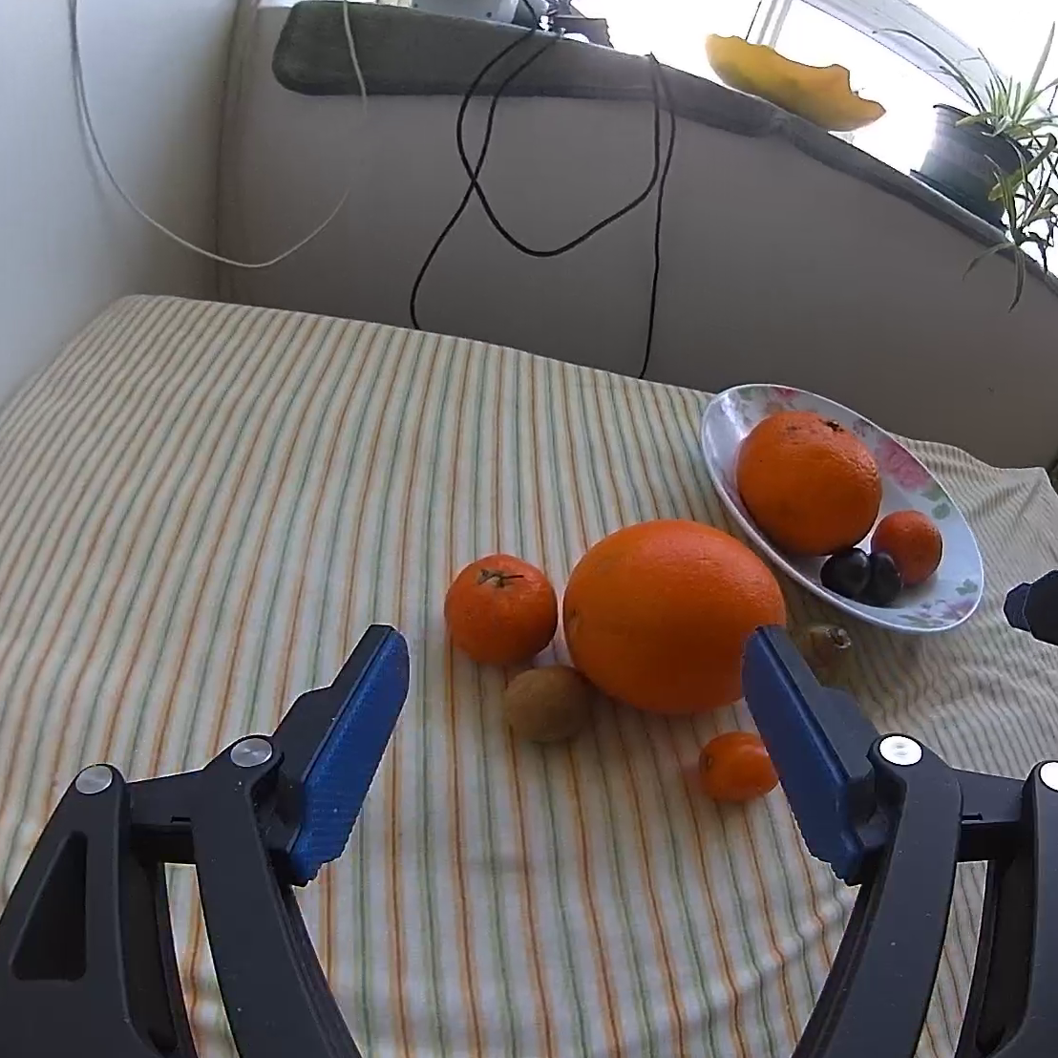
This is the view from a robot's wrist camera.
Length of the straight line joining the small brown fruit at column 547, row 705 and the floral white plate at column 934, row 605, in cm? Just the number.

19.7

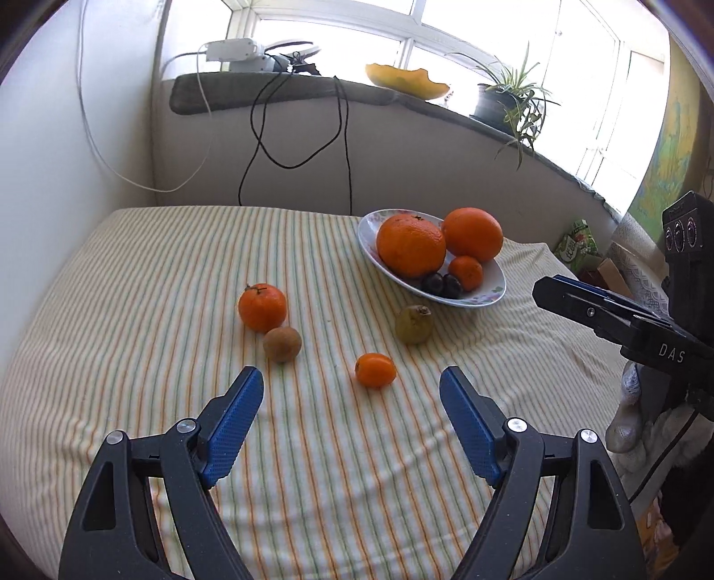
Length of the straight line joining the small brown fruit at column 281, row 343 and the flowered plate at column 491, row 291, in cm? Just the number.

22.0

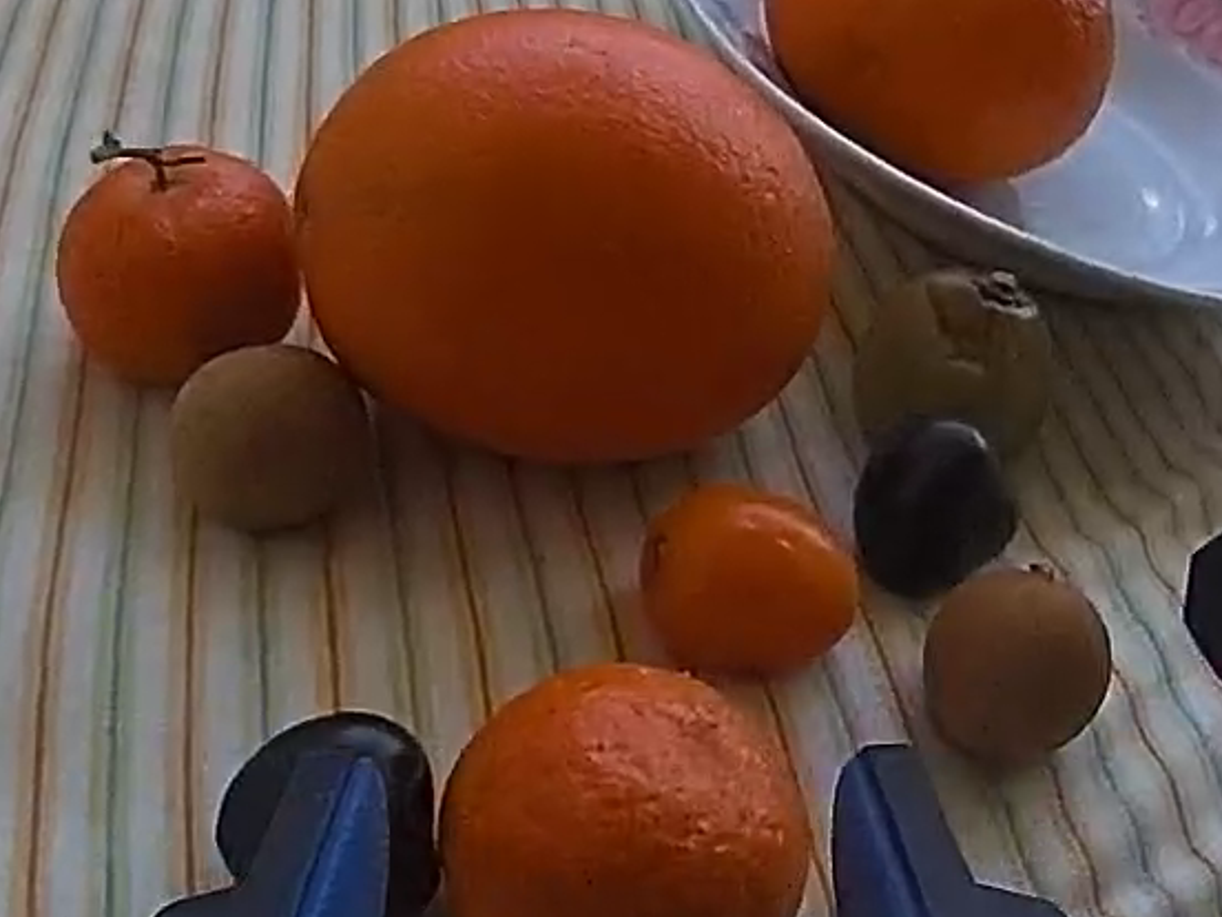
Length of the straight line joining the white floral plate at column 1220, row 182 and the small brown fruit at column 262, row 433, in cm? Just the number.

23.3

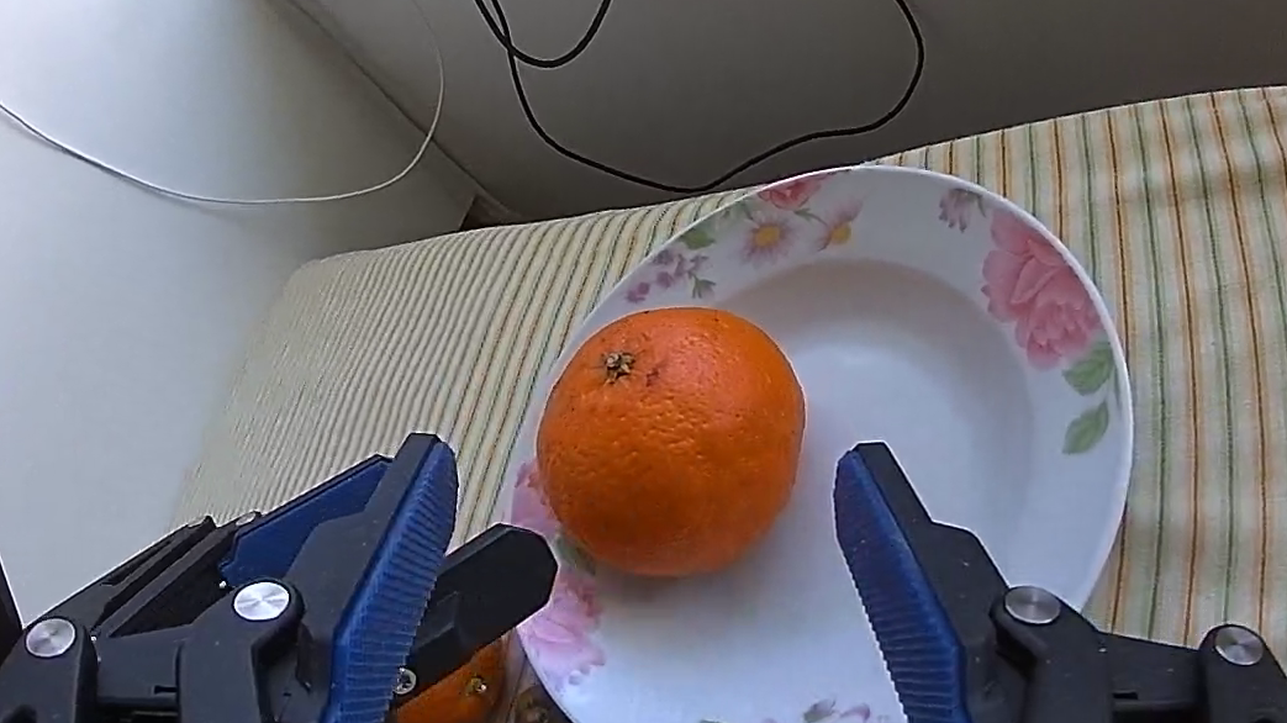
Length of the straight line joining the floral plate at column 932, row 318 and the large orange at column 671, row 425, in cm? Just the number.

8.1

